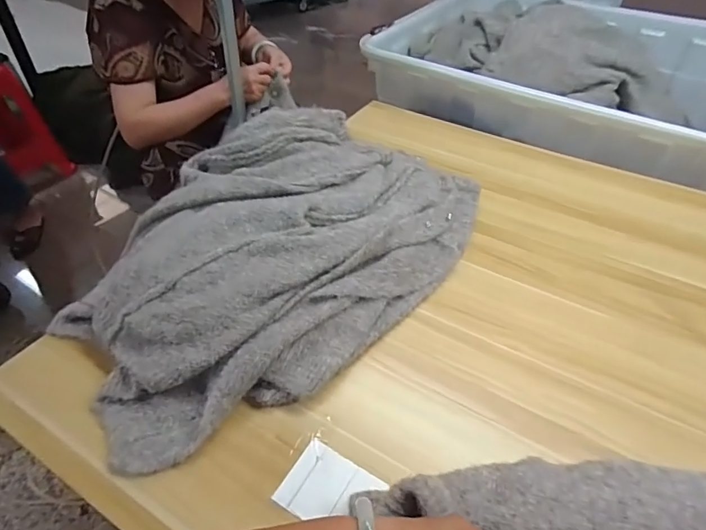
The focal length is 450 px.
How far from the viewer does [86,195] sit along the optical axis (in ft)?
6.823

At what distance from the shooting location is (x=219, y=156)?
0.727 meters

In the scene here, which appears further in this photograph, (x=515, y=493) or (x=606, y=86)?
(x=606, y=86)

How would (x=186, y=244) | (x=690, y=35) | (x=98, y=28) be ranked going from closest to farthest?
(x=186, y=244), (x=98, y=28), (x=690, y=35)

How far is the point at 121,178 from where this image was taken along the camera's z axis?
203.9cm

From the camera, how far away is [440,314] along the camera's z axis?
2.118ft

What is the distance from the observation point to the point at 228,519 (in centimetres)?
43.8

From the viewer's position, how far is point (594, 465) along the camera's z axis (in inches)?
17.36

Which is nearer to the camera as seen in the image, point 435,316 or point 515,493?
point 515,493

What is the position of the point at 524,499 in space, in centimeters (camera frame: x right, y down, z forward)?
(15.4, 21.1, 40.5)

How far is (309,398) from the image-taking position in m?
0.539

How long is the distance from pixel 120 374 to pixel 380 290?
337mm

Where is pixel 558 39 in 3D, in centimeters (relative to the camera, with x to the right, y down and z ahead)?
(49.2, -53.9, 107.6)

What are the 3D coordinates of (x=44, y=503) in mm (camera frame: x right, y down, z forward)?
(-745, 576, 1085)

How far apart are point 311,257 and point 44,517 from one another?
3.402 ft

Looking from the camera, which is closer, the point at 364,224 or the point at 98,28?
the point at 364,224

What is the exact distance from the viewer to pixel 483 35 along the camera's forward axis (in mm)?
1196

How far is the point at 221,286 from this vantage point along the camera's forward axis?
554 mm

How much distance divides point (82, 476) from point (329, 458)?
0.251 m

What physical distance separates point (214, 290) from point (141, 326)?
9.4 centimetres

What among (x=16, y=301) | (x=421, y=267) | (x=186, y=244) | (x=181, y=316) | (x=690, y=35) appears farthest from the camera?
(x=16, y=301)

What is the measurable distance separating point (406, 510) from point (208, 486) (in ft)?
0.679

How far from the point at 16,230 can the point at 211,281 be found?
1.529 m
